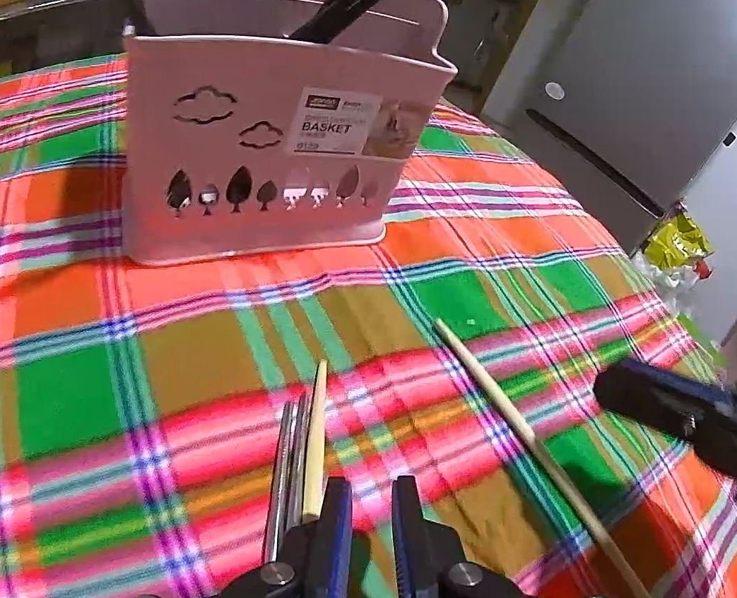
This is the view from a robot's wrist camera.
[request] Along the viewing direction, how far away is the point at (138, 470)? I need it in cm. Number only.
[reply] 12.5
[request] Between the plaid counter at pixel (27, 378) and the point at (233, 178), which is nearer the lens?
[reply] plaid counter at pixel (27, 378)
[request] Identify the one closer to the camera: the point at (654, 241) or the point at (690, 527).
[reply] point at (690, 527)
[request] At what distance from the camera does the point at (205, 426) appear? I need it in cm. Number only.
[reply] 14.4
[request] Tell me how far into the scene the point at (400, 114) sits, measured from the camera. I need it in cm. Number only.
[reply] 19.3
